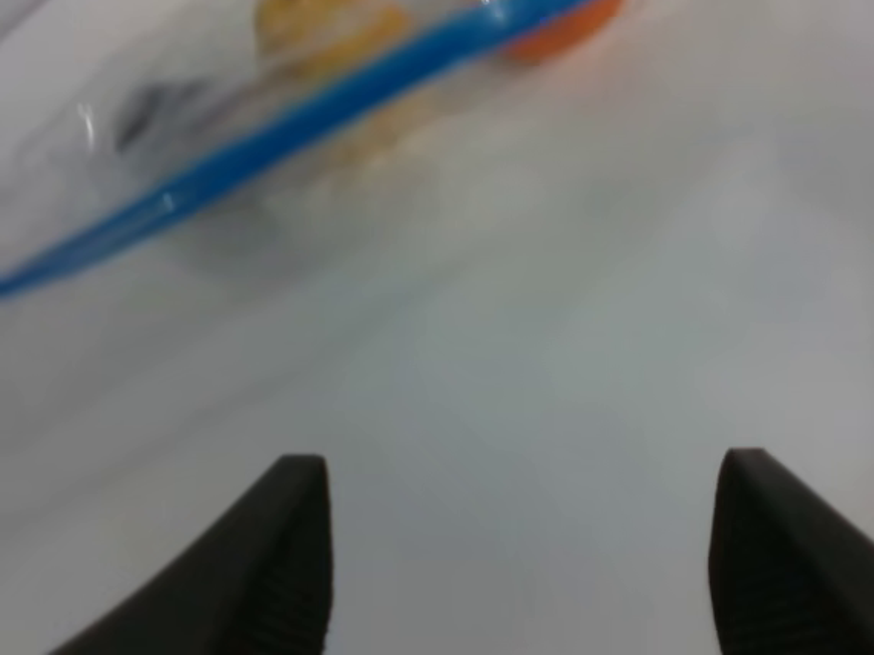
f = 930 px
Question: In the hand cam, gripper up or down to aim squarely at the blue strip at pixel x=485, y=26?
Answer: up

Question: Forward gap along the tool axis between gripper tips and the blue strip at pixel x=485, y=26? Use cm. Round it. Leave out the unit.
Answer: 15

